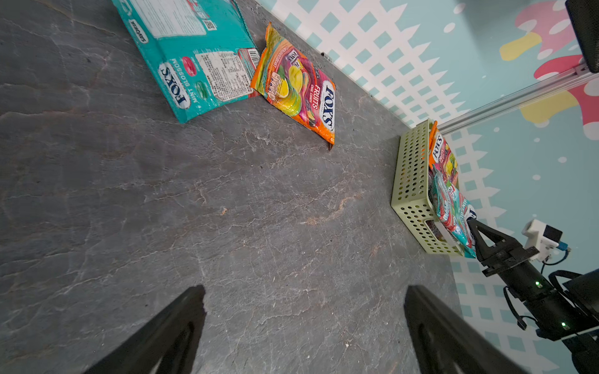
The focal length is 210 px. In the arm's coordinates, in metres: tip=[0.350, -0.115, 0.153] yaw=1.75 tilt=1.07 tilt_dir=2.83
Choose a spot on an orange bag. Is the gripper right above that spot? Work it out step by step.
Orange bag: pixel (298, 91)
Spot straight below the gripper: (202, 290)
Error right in the picture ≈ 0.086 m
Error up in the picture ≈ 0.261 m
Picture right, in the arm's axes = (cos(yaw), sin(yaw)) = (cos(1.75), sin(1.75)) = (-0.178, 0.984)
Picture up, in the arm's axes = (-sin(yaw), cos(yaw)) = (-0.984, -0.178)
Move = error right × picture right + error up × picture up = 0.086 × (-0.178, 0.984) + 0.261 × (-0.984, -0.178) = (-0.272, 0.038) m
Goal = tip + move = (0.350, -0.115) + (-0.272, 0.038) = (0.078, -0.077) m
Distance to move = √((-0.272)² + 0.038²) = 0.275 m
Lined up (within 0.02 m)? 0.275 ≥ 0.02, so no
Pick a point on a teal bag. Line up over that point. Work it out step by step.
Teal bag: pixel (194, 64)
Spot straight below the gripper: (202, 290)
Error right in the picture ≈ -0.054 m
Error up in the picture ≈ 0.203 m
Picture right, in the arm's axes = (cos(yaw), sin(yaw)) = (cos(1.75), sin(1.75)) = (-0.178, 0.984)
Picture up, in the arm's axes = (-sin(yaw), cos(yaw)) = (-0.984, -0.178)
Move = error right × picture right + error up × picture up = -0.054 × (-0.178, 0.984) + 0.203 × (-0.984, -0.178) = (-0.190, -0.089) m
Goal = tip + move = (0.350, -0.115) + (-0.190, -0.089) = (0.160, -0.204) m
Distance to move = √((-0.190)² + (-0.089)²) = 0.210 m
Lined up to begin with (within 0.02 m)? 0.210 ≥ 0.02, so no
